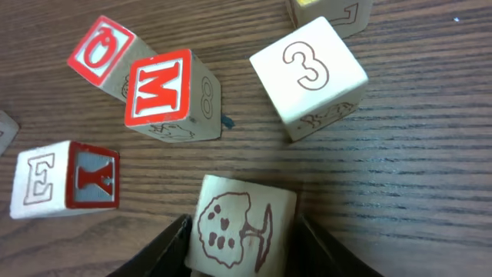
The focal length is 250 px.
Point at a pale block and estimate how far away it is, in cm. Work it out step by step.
Pixel: (243, 219)
Edge pixels: (194, 222), (287, 240)
Apparent size = sqrt((287 - 194)**2 + (240 - 222)**2) = 95 px
True size ~ 3.2 cm
Distance from the camera = focal length * true size / apparent size = 250 * 3.2 / 95 = 8.4 cm
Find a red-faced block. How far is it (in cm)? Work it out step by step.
Pixel: (110, 48)
Edge pixels: (93, 84), (128, 30)
Apparent size = sqrt((128 - 93)**2 + (84 - 30)**2) = 64 px
True size ~ 2.9 cm
Distance from the camera = focal length * true size / apparent size = 250 * 2.9 / 64 = 11.3 cm
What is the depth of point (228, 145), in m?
0.117
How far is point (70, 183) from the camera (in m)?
0.103
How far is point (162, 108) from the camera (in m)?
0.095
